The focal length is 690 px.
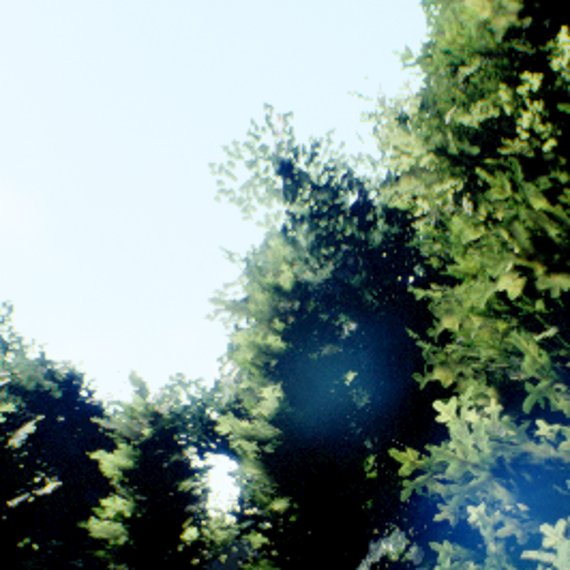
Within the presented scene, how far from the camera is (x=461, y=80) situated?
65.3 feet

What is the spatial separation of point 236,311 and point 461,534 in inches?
478

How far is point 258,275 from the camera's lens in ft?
85.0

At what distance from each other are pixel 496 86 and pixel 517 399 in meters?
7.57

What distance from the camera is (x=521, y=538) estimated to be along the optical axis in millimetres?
12183

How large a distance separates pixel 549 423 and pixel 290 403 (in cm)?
934

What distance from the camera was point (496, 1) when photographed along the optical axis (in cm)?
1634

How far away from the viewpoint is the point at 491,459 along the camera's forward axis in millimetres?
13582

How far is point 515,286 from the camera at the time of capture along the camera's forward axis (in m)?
15.3

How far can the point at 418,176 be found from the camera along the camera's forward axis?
2057cm

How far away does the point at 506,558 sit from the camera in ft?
43.6

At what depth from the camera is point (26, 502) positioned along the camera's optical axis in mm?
23013

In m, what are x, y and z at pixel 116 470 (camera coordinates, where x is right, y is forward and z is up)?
(-5.36, 22.85, -6.17)

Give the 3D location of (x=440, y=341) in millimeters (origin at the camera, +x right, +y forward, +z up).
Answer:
(8208, 35412, -3044)

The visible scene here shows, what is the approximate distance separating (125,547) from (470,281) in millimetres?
13116

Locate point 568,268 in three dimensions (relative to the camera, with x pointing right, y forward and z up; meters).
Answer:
(5.74, 13.45, 0.32)
